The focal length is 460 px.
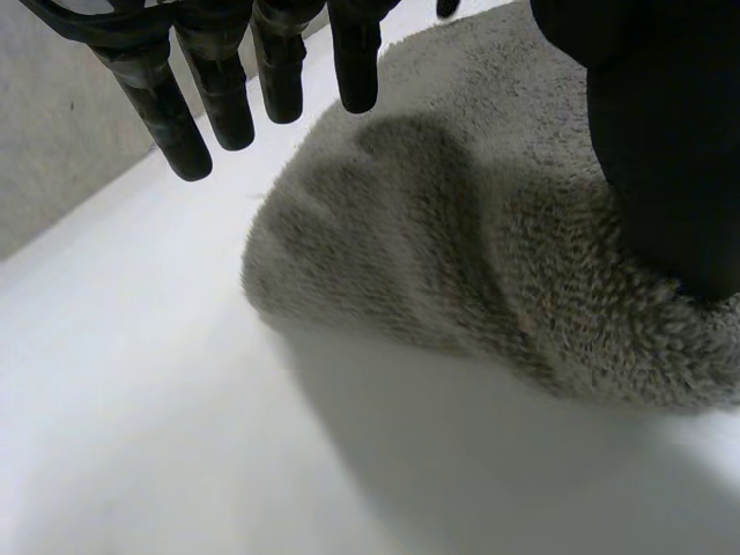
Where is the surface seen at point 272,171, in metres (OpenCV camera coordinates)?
(-0.077, -0.086, 0.355)

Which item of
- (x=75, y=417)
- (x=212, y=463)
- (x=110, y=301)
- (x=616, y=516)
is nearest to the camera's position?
(x=616, y=516)

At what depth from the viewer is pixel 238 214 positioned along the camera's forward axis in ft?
1.08

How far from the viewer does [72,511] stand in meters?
0.20

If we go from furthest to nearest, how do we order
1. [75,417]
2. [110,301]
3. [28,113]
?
[28,113] > [110,301] > [75,417]

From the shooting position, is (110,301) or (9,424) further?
(110,301)

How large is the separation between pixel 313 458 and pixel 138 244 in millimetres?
298

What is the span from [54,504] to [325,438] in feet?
0.45

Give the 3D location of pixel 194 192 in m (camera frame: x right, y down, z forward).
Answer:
(-0.160, -0.081, 0.410)

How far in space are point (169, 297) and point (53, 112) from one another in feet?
1.50

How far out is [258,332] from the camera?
0.23 m

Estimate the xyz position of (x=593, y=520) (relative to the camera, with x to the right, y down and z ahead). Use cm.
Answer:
(6.5, 7.0, 13.1)

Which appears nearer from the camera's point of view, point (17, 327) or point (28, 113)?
point (17, 327)

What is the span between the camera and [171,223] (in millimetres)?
383

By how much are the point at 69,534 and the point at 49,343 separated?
7.43 inches

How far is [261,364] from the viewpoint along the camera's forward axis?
21.0 centimetres

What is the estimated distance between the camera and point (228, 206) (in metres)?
0.35

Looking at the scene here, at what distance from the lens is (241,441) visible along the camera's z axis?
7.33 inches

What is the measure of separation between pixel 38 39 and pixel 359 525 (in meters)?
0.67

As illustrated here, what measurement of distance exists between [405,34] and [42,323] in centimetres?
41.8

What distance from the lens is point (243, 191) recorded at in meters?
0.35

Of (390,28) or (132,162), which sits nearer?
(390,28)

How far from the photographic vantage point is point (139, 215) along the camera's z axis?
0.45 metres
